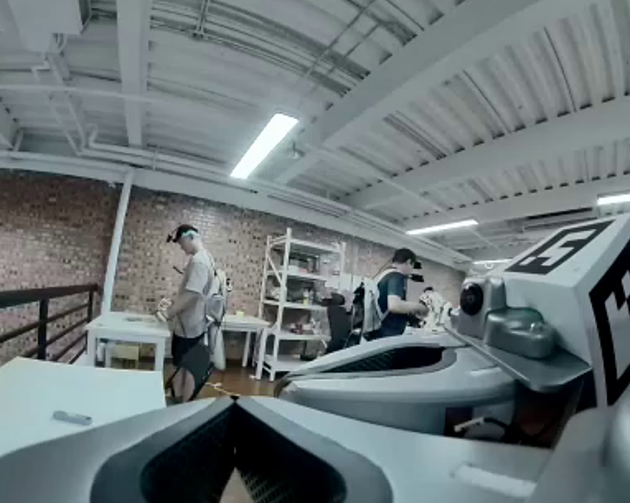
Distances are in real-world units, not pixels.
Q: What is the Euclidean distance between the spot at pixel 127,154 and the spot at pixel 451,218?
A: 5.21 meters
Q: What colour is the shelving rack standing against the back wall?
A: The shelving rack is white.
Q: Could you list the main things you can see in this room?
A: Two people, tables, shelving rack, backpacks, railing, ceiling lights, robotic gripper parts
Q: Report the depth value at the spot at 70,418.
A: 0.32 meters
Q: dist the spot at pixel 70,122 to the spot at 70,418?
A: 3.22 meters
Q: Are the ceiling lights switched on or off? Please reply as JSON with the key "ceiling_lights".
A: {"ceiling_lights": "on"}
